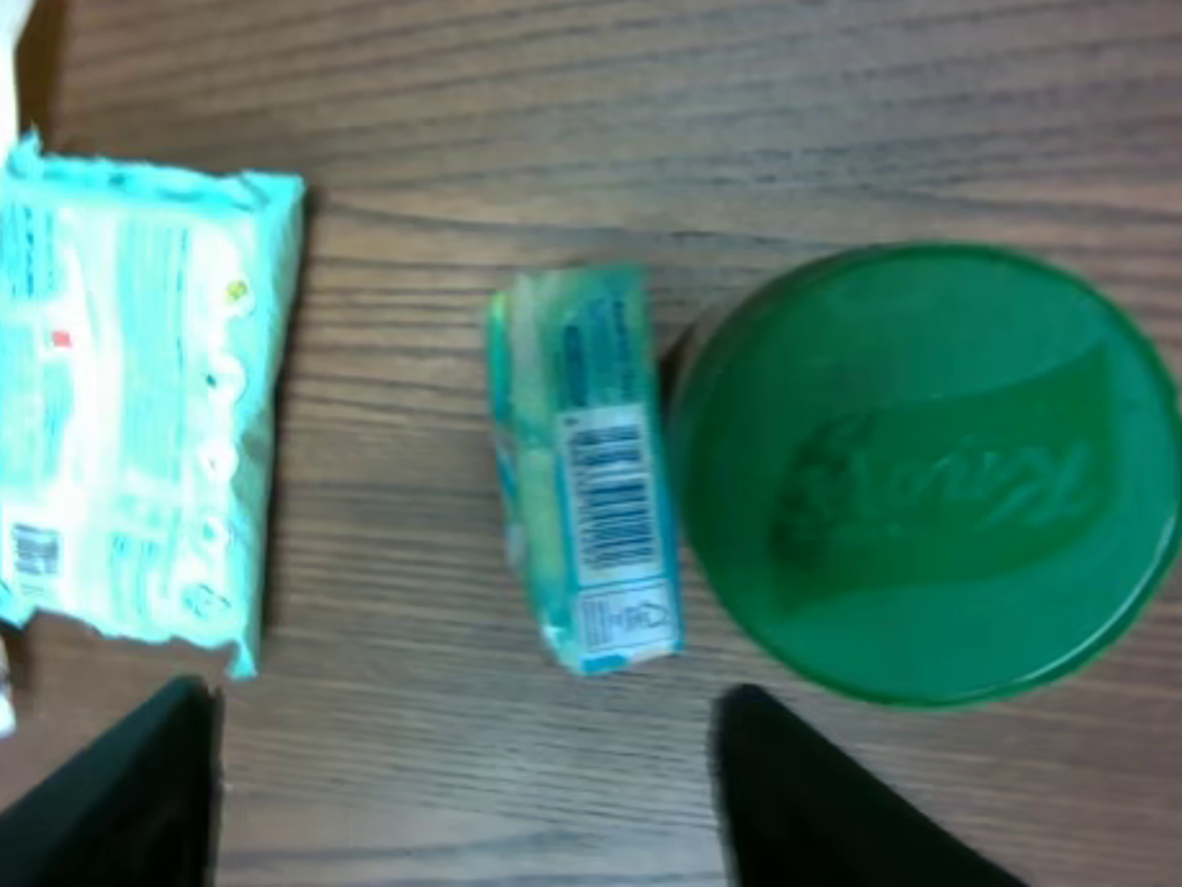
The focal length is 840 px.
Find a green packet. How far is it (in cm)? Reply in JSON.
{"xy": [574, 368], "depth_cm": 15.2}
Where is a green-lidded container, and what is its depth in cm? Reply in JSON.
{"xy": [934, 446], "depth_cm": 11.3}
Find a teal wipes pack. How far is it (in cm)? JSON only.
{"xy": [145, 253], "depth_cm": 18.7}
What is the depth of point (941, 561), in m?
0.114
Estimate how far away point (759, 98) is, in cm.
18.8
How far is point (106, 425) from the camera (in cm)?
20.0
